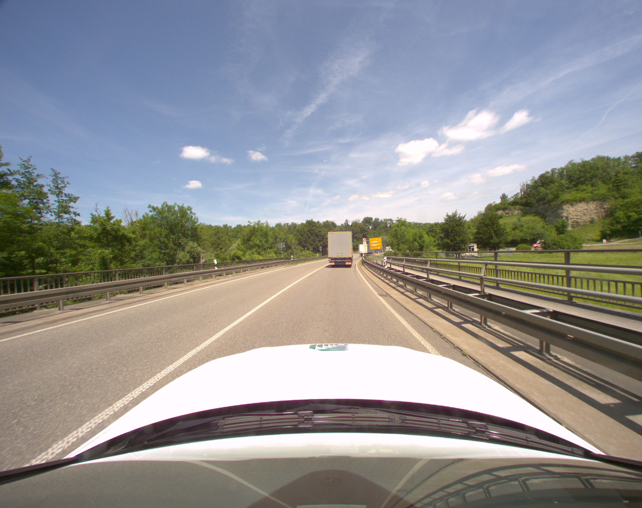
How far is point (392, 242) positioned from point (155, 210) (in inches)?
1649

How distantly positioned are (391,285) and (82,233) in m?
19.7

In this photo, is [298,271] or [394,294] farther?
[298,271]

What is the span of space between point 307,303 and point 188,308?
135 inches

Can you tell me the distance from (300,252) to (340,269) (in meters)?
26.2

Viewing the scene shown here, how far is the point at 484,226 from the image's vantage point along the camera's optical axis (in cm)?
6856

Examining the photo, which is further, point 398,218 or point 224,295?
point 398,218

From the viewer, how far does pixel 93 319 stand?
5828 millimetres

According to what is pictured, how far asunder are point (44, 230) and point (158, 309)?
15.5m

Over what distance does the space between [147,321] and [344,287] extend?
7.09 metres

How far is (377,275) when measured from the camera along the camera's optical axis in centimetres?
1518

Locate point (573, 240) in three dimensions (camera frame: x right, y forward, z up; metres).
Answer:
(68.83, 66.75, 3.25)

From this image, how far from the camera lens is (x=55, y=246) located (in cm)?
1763

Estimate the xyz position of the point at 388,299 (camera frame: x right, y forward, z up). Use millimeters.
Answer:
(2063, 7904, -1507)

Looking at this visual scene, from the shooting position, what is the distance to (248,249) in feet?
116

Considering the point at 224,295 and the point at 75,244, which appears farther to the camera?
the point at 75,244

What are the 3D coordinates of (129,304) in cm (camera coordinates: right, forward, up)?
(-621, 761, -163)

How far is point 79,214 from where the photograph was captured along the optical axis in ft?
62.5

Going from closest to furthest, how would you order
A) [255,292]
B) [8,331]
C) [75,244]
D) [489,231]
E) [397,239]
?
1. [8,331]
2. [255,292]
3. [75,244]
4. [397,239]
5. [489,231]

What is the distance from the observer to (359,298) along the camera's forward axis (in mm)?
8191

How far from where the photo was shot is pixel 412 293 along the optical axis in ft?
27.3

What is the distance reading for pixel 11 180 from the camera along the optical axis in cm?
1671

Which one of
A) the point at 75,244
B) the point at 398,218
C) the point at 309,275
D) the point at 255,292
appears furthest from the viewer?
the point at 398,218
